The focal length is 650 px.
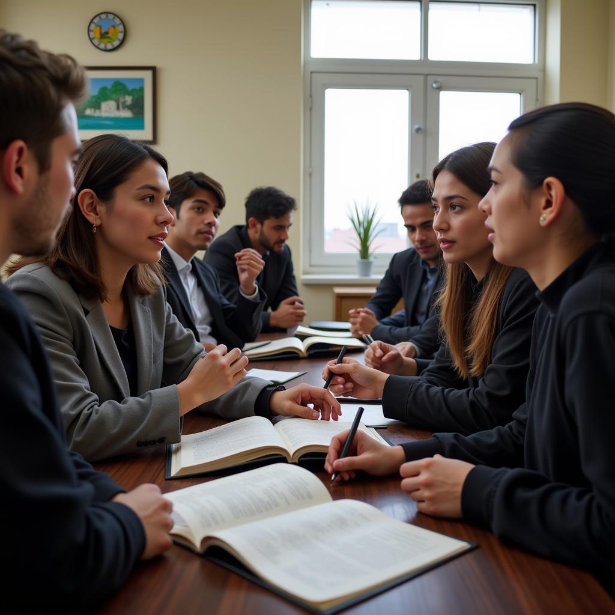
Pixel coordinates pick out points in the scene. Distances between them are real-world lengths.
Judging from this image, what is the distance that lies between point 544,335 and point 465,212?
2.00 feet

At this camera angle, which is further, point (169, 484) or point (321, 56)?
point (321, 56)

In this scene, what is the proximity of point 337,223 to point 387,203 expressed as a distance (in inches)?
17.1

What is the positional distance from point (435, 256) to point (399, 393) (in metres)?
1.65

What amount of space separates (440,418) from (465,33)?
4.51 m

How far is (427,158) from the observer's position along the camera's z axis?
5195mm

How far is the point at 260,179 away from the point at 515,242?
3908mm

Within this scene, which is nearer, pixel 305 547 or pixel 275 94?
pixel 305 547

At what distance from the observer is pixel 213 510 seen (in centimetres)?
90

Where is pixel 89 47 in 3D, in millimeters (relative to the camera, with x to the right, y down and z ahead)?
(-1558, -1863, 4668)

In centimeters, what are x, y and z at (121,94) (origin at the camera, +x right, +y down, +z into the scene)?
(-135, -154, 471)

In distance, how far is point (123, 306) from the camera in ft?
5.31

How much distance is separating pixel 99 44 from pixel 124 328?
3.76 metres

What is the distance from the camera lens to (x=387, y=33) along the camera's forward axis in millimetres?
5094

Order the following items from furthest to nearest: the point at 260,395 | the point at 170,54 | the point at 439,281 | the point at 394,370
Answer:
the point at 170,54 > the point at 439,281 > the point at 394,370 > the point at 260,395

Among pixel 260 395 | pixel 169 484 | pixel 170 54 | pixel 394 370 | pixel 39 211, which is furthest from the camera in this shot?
pixel 170 54

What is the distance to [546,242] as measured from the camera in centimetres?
103

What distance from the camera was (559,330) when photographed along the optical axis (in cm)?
90

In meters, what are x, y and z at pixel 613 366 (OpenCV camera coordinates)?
(0.37, 0.07, 0.80)

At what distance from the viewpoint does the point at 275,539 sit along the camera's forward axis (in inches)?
32.1

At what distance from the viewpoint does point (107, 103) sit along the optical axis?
4.73 m

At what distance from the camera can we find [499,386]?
136 centimetres

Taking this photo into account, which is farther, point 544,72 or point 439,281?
point 544,72
